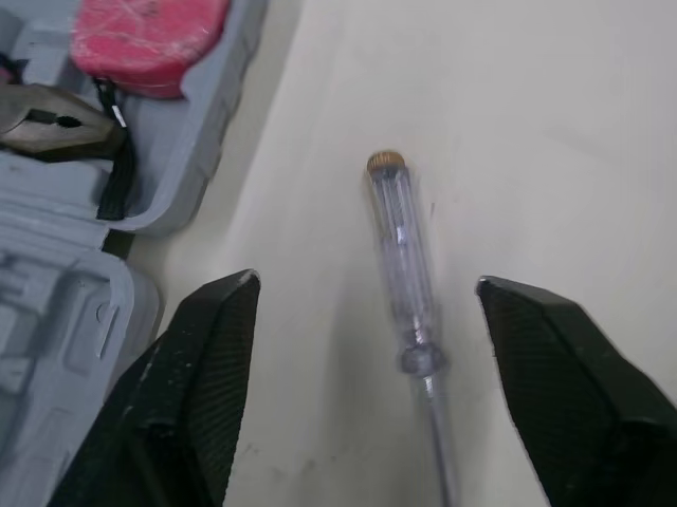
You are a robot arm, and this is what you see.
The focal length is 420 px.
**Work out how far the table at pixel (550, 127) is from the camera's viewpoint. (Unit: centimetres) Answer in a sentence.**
Its depth is about 13.9 centimetres.

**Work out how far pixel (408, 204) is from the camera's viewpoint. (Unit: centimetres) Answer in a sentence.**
Its depth is about 14.0 centimetres.

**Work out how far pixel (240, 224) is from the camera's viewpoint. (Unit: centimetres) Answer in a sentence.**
Its depth is about 14.6 centimetres.

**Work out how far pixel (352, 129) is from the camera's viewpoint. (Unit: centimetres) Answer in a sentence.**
Its depth is about 14.8 centimetres.

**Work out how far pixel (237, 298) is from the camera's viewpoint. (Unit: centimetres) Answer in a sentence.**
Its depth is about 8.4 centimetres.

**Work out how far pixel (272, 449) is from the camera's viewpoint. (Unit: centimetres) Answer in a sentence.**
Its depth is about 13.1 centimetres.

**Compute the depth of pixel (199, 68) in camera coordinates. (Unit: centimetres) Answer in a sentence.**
Pixel (199, 68) sits about 14.1 centimetres away.

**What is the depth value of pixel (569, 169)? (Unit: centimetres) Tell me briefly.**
Roughly 13.6 centimetres.

